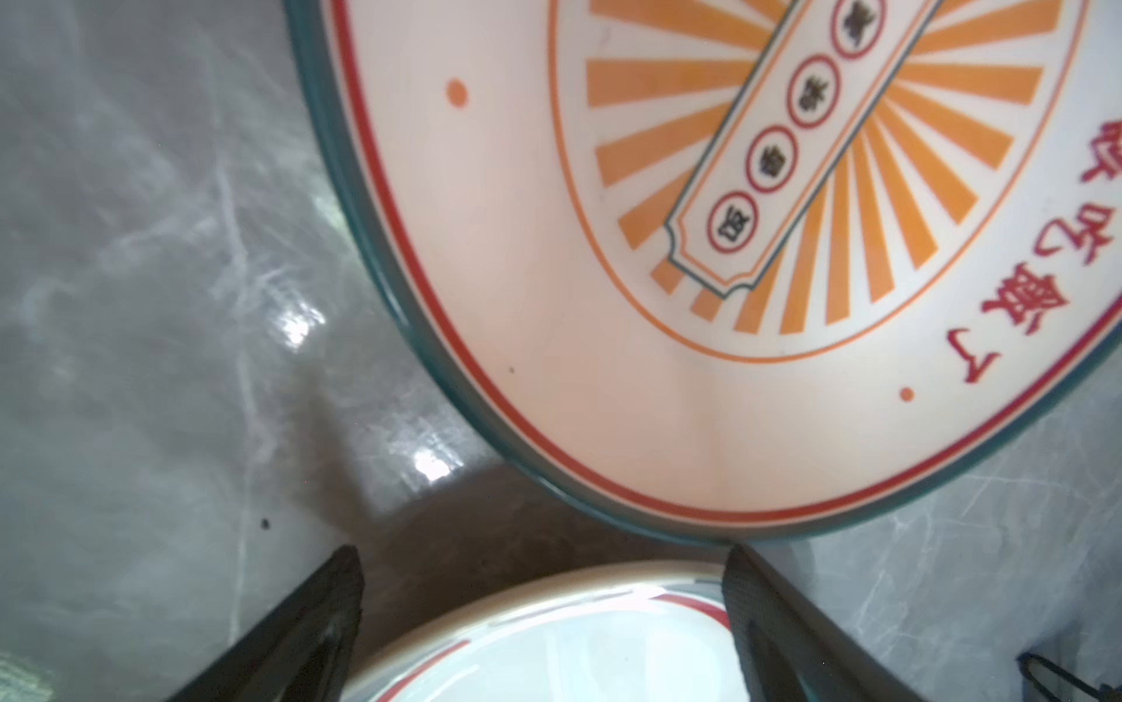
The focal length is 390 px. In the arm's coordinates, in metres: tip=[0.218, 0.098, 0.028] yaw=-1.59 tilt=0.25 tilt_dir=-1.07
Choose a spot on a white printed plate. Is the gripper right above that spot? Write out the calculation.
White printed plate: at (742, 252)
Spot straight below the gripper: (536, 516)
Gap right in the picture ≈ 0.048 m
Gap up in the picture ≈ 0.068 m
Picture right, in the arm's axes = (cos(yaw), sin(yaw)) = (cos(-1.59), sin(-1.59)) = (-0.019, -1.000)
Picture up, in the arm's axes = (-sin(yaw), cos(yaw)) = (1.000, -0.019)
Move = gap right · picture right + gap up · picture up = 0.048 · (-0.019, -1.000) + 0.068 · (1.000, -0.019) = (0.067, -0.049) m
Goal = tip + move = (0.218, 0.098) + (0.067, -0.049) = (0.285, 0.049) m
Distance to move = √(0.067² + (-0.049)²) = 0.083 m
Lined up (within 0.02 m)? 0.083 ≥ 0.02, so no
